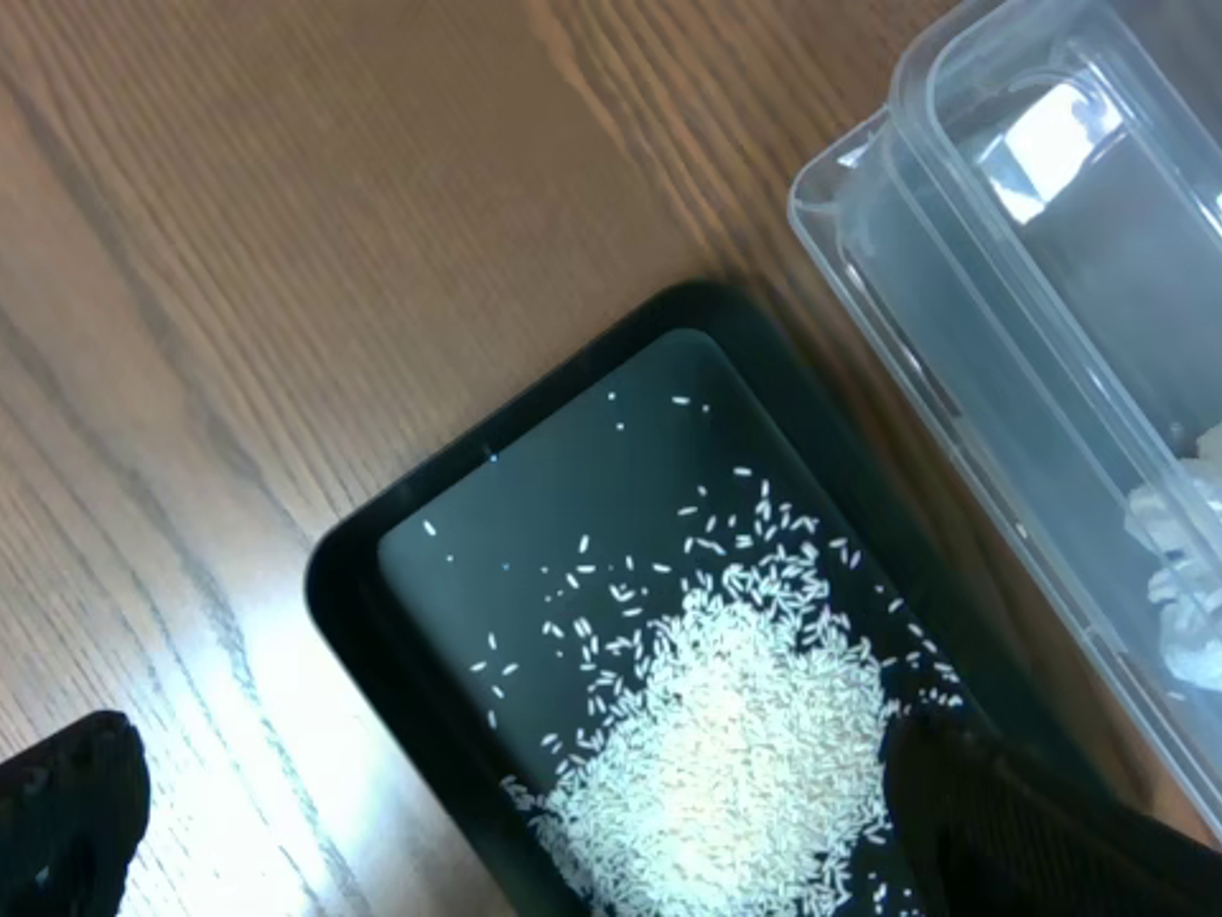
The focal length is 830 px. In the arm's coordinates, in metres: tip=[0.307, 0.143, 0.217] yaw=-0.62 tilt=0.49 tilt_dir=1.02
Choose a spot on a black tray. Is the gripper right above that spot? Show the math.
Black tray: at (441, 569)
Where the gripper would land: (524, 563)
Error right in the image ≈ -0.032 m
Error up in the image ≈ -0.003 m
Image right, in the arm's axes = (cos(yaw), sin(yaw)) = (cos(-0.62), sin(-0.62)) = (0.814, -0.581)
Image up, in the arm's axes = (-sin(yaw), cos(yaw)) = (0.581, 0.814)
Move = error right × image right + error up × image up = -0.032 × (0.814, -0.581) + (-0.003) × (0.581, 0.814) = (-0.028, 0.016) m
New position = tip + move = (0.307, 0.143) + (-0.028, 0.016) = (0.279, 0.159) m
Length of the move = √((-0.028)² + 0.016²) = 0.032 m
Lined up (within 0.02 m)? 0.032 ≥ 0.02, so no
